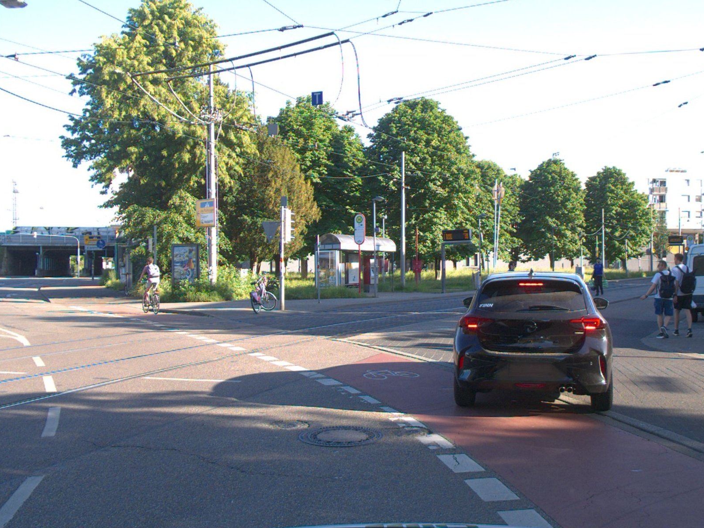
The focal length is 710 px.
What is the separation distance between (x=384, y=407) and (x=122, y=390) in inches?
140

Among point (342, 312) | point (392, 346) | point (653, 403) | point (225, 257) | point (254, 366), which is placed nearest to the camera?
point (653, 403)

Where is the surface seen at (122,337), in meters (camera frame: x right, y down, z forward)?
(-5.16, 1.58, 16.21)

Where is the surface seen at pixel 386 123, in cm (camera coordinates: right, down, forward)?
(254, -972, 5138)

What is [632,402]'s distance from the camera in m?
8.01

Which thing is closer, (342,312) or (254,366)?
(254,366)

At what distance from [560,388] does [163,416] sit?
4093mm

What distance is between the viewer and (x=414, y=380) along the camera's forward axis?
9.69 metres

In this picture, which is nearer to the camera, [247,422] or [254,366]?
[247,422]

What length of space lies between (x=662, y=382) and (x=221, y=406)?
19.0ft

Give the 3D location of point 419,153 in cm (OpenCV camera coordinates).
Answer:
(479, -741, 4992)

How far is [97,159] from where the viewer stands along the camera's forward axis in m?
36.1

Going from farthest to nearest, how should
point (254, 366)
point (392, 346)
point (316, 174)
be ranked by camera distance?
point (316, 174) > point (392, 346) > point (254, 366)

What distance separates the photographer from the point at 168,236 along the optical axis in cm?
3826

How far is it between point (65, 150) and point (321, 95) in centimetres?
2771

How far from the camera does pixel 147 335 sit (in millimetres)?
16629

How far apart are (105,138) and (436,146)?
2416 centimetres

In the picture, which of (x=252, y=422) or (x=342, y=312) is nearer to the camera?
(x=252, y=422)

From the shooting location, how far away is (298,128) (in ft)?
171

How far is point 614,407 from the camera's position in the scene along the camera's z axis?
276 inches

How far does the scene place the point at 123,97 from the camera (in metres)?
37.5

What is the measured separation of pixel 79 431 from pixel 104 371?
4.28 meters

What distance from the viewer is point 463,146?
5274 cm
